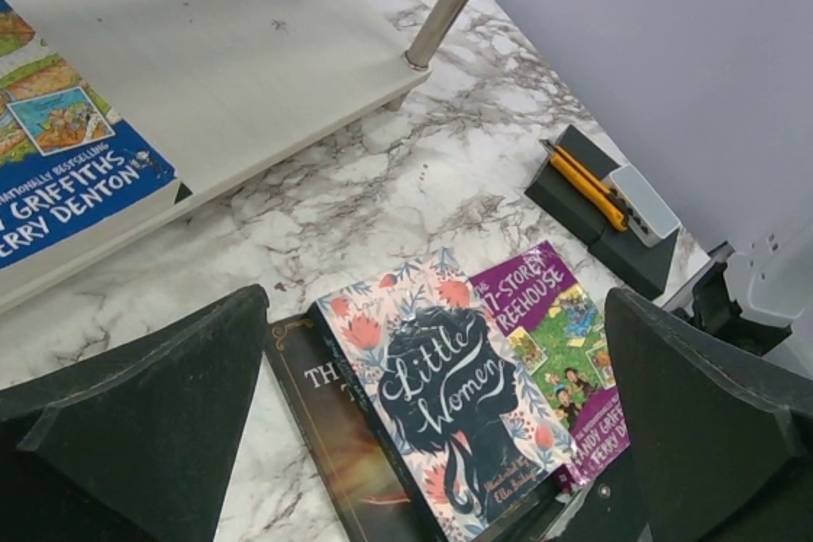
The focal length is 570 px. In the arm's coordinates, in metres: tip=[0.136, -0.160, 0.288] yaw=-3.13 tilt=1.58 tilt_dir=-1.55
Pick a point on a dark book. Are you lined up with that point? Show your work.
Dark book: at (384, 526)
Going straight down, the gripper lands at: (220, 526)
Gap right in the image ≈ 0.103 m
Gap up in the image ≈ 0.010 m
Image right, in the arm's axes = (cos(yaw), sin(yaw)) = (cos(-3.13), sin(-3.13)) = (-1.000, -0.012)
Image up, in the arm's axes = (-sin(yaw), cos(yaw)) = (0.012, -1.000)
Move = gap right × image right + gap up × image up = 0.103 × (-1.000, -0.012) + 0.010 × (0.012, -1.000) = (-0.103, -0.011) m
Target = tip + move = (0.136, -0.160) + (-0.103, -0.011) = (0.033, -0.171) m
Distance to move = √((-0.103)² + (-0.011)²) = 0.104 m
Lined up (within 0.02 m)? 0.104 ≥ 0.02, so no
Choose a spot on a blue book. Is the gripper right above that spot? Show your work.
Blue book: at (77, 178)
Going straight down, the gripper lands at: (220, 526)
Gap right in the image ≈ -0.132 m
Gap up in the image ≈ 0.136 m
Image right, in the arm's axes = (cos(yaw), sin(yaw)) = (cos(-3.13), sin(-3.13)) = (-1.000, -0.012)
Image up, in the arm's axes = (-sin(yaw), cos(yaw)) = (0.012, -1.000)
Move = gap right × image right + gap up × image up = -0.132 × (-1.000, -0.012) + 0.136 × (0.012, -1.000) = (0.134, -0.134) m
Target = tip + move = (0.136, -0.160) + (0.134, -0.134) = (0.270, -0.294) m
Distance to move = √(0.134² + (-0.134)²) = 0.190 m
Lined up (within 0.02 m)? 0.190 ≥ 0.02, so no
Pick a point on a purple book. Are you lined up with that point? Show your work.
Purple book: at (548, 316)
Going straight down, the gripper lands at: (220, 526)
Gap right in the image ≈ 0.242 m
Gap up in the image ≈ 0.202 m
Image right, in the arm's axes = (cos(yaw), sin(yaw)) = (cos(-3.13), sin(-3.13)) = (-1.000, -0.012)
Image up, in the arm's axes = (-sin(yaw), cos(yaw)) = (0.012, -1.000)
Move = gap right × image right + gap up × image up = 0.242 × (-1.000, -0.012) + 0.202 × (0.012, -1.000) = (-0.240, -0.205) m
Target = tip + move = (0.136, -0.160) + (-0.240, -0.205) = (-0.104, -0.365) m
Distance to move = √((-0.240)² + (-0.205)²) = 0.316 m
Lined up (within 0.02 m)? 0.316 ≥ 0.02, so no
